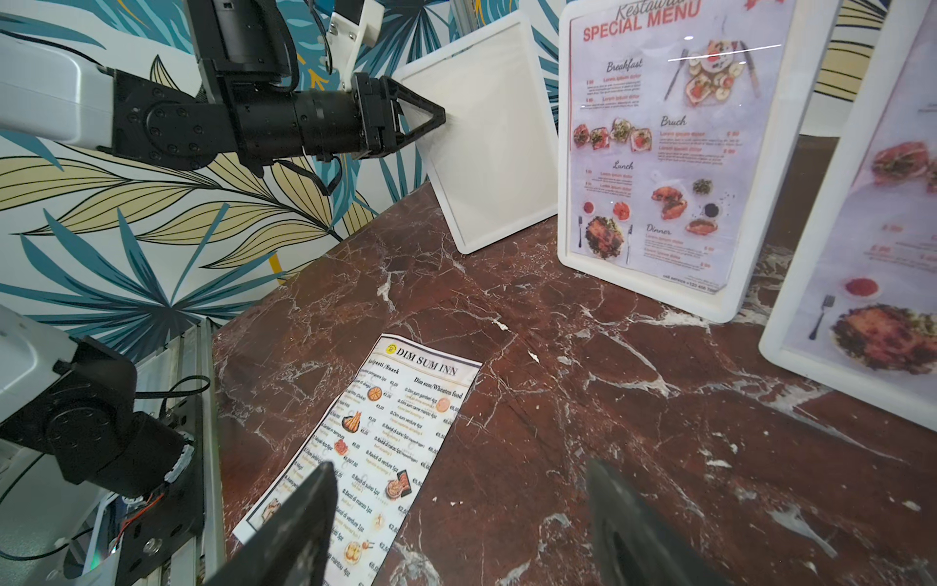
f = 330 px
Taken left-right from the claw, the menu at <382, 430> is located 0.076 m left.
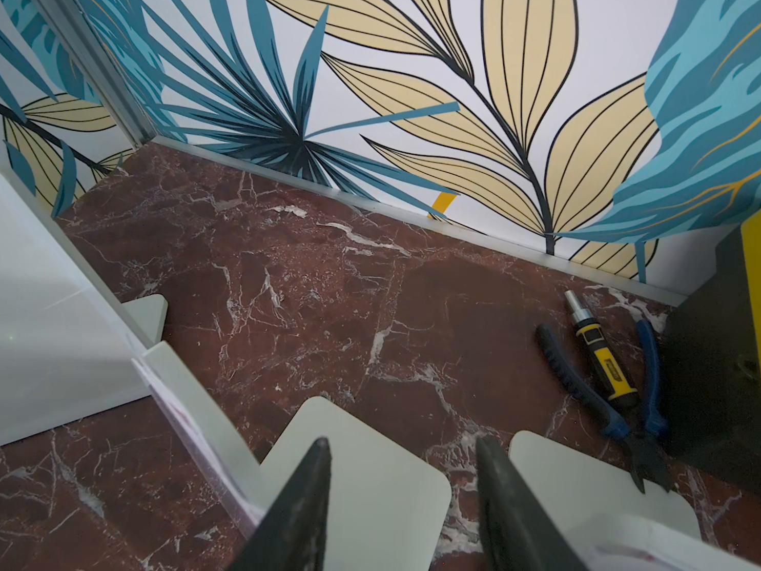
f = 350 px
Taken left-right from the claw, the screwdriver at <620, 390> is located 0.197 m right.
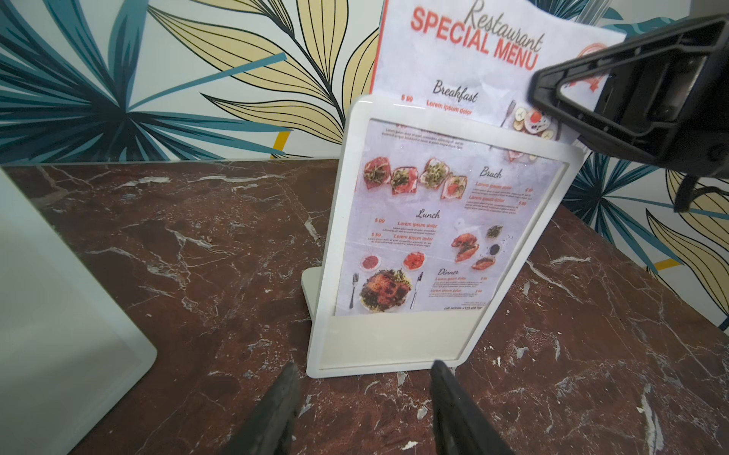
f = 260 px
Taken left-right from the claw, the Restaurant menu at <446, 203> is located 0.055 m right.
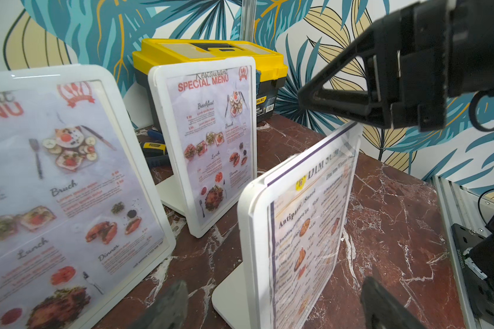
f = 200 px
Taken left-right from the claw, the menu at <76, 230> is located 0.178 m left.
